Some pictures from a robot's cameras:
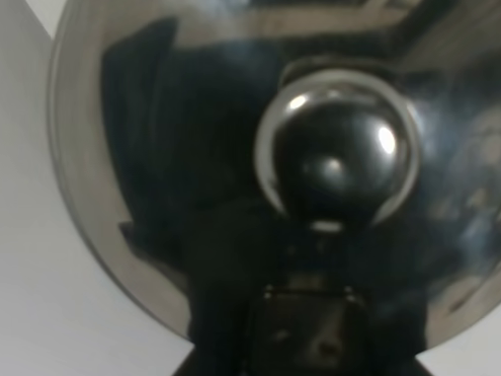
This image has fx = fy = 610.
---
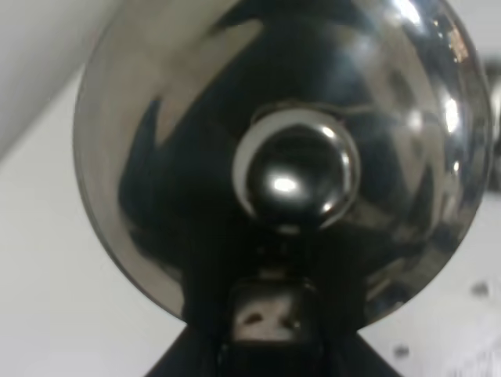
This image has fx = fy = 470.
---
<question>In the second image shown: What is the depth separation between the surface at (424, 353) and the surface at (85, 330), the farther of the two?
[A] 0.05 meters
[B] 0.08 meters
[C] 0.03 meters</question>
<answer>[B] 0.08 meters</answer>
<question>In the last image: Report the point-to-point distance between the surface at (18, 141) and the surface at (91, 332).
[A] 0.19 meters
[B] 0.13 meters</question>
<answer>[A] 0.19 meters</answer>
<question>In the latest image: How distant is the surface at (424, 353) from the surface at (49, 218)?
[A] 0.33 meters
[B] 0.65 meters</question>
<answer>[A] 0.33 meters</answer>
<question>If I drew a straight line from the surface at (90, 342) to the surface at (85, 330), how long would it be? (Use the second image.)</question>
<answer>0.01 meters.</answer>
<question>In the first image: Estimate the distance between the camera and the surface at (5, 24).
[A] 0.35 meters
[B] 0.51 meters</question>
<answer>[A] 0.35 meters</answer>
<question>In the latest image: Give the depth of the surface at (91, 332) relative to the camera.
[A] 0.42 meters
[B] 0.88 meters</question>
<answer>[A] 0.42 meters</answer>
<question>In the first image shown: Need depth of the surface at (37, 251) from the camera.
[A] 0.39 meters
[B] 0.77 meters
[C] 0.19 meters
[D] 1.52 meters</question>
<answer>[A] 0.39 meters</answer>
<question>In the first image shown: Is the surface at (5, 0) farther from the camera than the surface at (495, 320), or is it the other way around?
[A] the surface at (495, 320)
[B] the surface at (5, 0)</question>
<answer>[B] the surface at (5, 0)</answer>
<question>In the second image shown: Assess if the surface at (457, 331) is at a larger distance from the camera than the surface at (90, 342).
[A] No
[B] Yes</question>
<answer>[A] No</answer>
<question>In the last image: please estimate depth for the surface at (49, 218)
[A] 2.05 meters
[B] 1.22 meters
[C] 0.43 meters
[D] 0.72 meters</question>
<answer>[C] 0.43 meters</answer>
